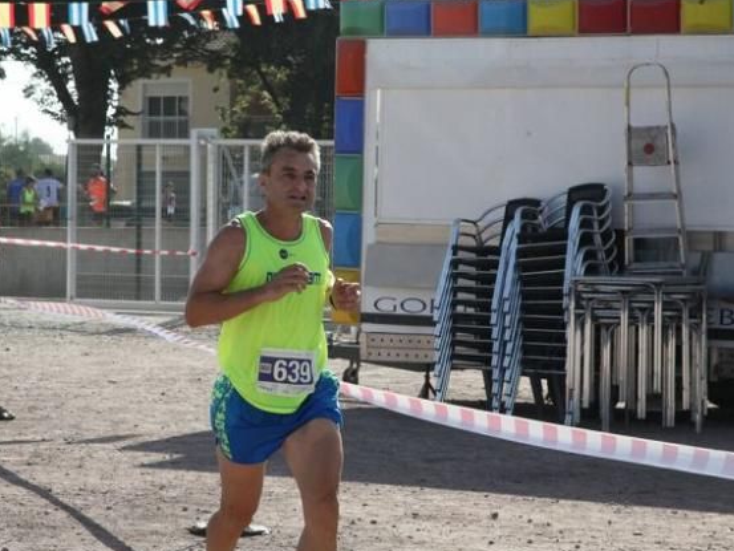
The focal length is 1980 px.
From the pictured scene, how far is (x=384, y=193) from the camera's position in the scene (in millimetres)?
15115

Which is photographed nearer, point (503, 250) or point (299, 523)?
point (299, 523)

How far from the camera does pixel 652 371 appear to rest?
13833 mm

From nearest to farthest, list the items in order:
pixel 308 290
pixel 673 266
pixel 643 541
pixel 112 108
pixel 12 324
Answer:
pixel 308 290, pixel 643 541, pixel 673 266, pixel 12 324, pixel 112 108

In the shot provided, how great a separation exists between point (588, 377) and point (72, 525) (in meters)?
5.34

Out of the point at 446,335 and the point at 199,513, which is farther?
the point at 446,335

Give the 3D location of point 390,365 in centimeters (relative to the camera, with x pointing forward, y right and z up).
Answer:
(1516, 18, -69)

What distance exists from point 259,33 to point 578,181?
110ft

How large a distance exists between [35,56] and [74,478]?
38579mm

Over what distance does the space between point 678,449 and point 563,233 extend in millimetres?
6492

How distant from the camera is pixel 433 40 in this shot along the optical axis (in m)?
14.9

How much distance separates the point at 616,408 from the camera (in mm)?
14717

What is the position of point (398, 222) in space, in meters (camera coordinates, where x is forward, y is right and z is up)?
(15.07, 0.24, 0.40)

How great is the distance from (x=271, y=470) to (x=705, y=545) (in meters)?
3.10

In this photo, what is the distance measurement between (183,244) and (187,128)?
33.8 metres

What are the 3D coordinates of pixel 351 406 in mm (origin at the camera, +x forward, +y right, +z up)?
(15402, -124, -1022)

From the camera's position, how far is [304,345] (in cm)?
652

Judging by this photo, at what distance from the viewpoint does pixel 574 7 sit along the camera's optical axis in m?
14.5

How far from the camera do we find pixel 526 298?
14.4 m

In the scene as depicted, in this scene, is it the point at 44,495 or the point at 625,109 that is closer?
the point at 44,495

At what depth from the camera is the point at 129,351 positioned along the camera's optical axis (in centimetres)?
1965

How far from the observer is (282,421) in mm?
6503

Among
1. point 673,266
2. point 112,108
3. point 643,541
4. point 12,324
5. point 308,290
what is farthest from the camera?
point 112,108
